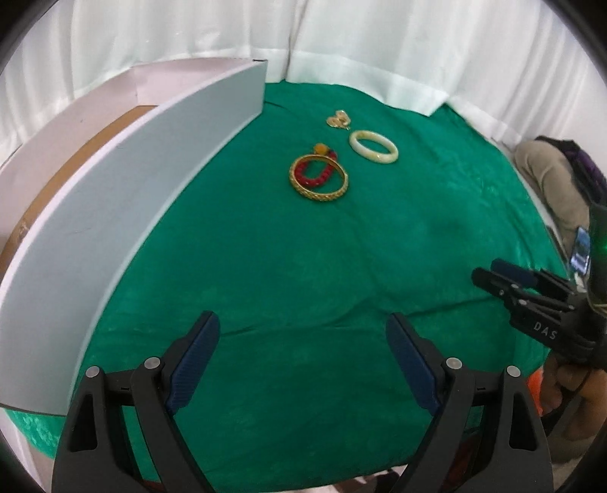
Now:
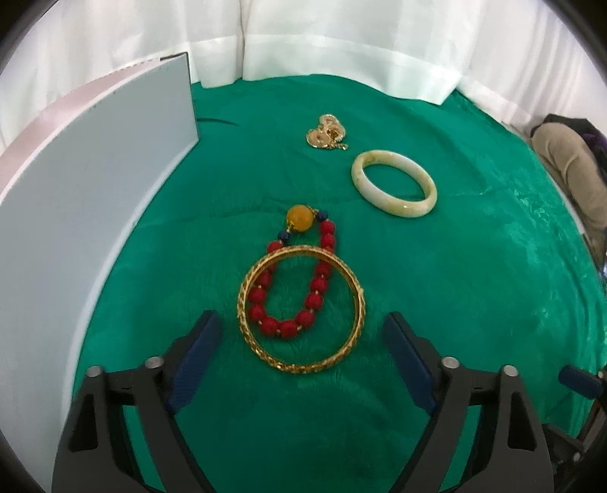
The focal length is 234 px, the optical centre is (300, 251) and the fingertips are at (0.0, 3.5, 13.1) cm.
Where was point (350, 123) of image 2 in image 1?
[354, 118]
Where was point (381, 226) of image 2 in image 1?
[362, 165]
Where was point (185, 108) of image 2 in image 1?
[260, 92]
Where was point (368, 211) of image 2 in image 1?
[355, 157]
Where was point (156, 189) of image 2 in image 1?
[227, 140]
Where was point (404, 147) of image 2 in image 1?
[385, 133]
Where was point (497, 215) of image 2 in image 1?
[444, 176]
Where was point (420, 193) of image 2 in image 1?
[388, 153]
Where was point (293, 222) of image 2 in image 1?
[316, 152]
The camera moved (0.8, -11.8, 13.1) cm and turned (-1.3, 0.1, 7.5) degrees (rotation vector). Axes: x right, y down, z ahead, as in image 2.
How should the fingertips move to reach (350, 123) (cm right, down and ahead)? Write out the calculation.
Same point in image 1: (354, 118)
Lens distortion: too large to triangulate
Estimated depth: about 23.7 cm
Right of the camera: about 5.7 cm
Down from the camera: about -14.7 cm
From the fingertips = (right, down, depth) - fingertips = (5.7, -14.7, 23.7) - (0.0, 3.5, 13.1) = (5.7, -18.2, 10.6) cm
Between the fingers? no
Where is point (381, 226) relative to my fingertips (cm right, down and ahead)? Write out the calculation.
Same point in image 1: (362, 165)
Lens distortion: too large to triangulate
Estimated depth: about 15.8 cm
Right of the camera: about 5.7 cm
Down from the camera: about -1.8 cm
From the fingertips = (right, down, depth) - fingertips = (5.7, -1.8, 15.8) - (0.0, 3.5, 13.1) = (5.7, -5.3, 2.7) cm
Between the fingers? no
